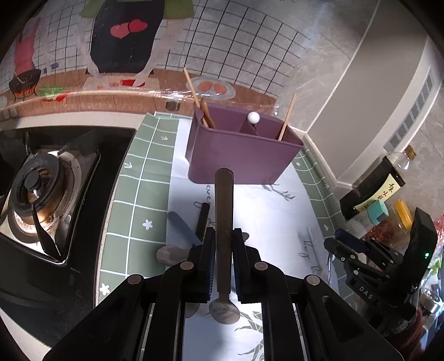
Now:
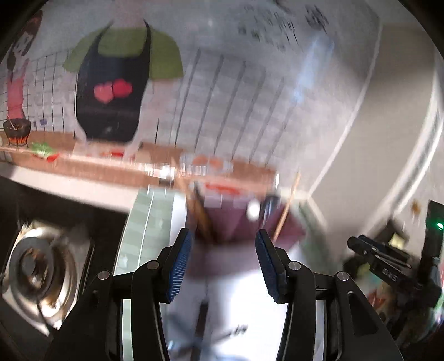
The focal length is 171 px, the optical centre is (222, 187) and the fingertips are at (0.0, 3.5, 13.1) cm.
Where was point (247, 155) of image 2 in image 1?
[248, 80]
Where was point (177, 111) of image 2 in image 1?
[186, 43]
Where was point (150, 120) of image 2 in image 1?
[162, 51]
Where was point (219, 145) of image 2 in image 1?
[222, 72]
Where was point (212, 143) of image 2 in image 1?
[216, 71]
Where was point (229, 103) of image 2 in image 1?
[233, 36]
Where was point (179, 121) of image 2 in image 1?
[188, 51]
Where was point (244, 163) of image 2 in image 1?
[246, 88]
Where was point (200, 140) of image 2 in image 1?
[205, 68]
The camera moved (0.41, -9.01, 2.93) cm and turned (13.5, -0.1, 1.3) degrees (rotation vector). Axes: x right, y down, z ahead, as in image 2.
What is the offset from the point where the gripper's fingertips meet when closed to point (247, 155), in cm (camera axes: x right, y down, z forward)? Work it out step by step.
Match in image 1: (248, 80)
Lens distortion: too large to triangulate
Depth: about 36.2 cm
Right of the camera: about 5.3 cm
Down from the camera: about -7.0 cm
From the fingertips = (right, down, depth) - fingertips = (5.3, -7.0, 36.2) - (0.0, 3.5, 13.1) = (5.3, -10.5, 23.1) cm
Would the fingertips close on that exact spot? no
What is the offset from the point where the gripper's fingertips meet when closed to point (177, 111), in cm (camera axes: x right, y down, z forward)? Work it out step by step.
Match in image 1: (186, 43)
Lens distortion: too large to triangulate
Depth: about 28.3 cm
Right of the camera: about -8.3 cm
Down from the camera: about -13.9 cm
From the fingertips = (right, down, depth) - fingertips = (-8.3, -13.9, 28.3) - (0.0, 3.5, 13.1) = (-8.3, -17.4, 15.2) cm
Would the fingertips close on that exact spot? no
